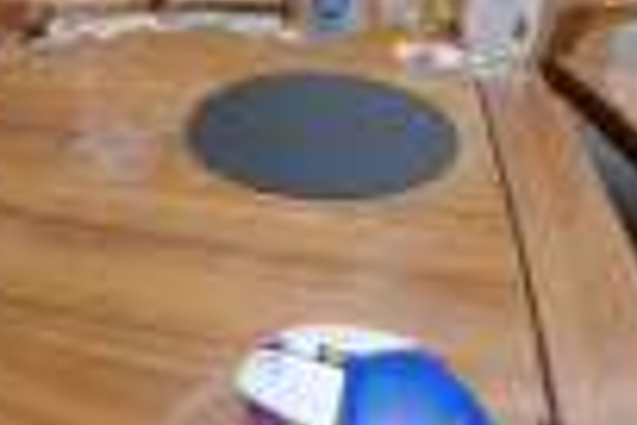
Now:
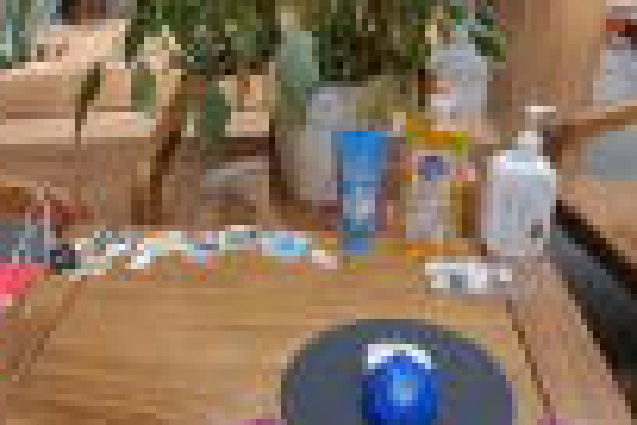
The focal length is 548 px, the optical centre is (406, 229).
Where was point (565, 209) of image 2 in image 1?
[578, 85]
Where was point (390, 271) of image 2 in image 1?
[356, 48]
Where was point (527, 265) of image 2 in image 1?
[508, 62]
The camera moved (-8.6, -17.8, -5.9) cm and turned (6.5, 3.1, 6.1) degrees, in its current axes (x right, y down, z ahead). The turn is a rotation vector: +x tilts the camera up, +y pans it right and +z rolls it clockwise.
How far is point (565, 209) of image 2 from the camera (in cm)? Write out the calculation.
Same point in image 1: (578, 85)
Lens distortion: too large to triangulate
Depth ≈ 127.4 cm
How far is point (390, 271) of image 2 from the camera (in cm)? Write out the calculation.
Same point in image 1: (356, 48)
Lens distortion: too large to triangulate
Depth ≈ 66.4 cm
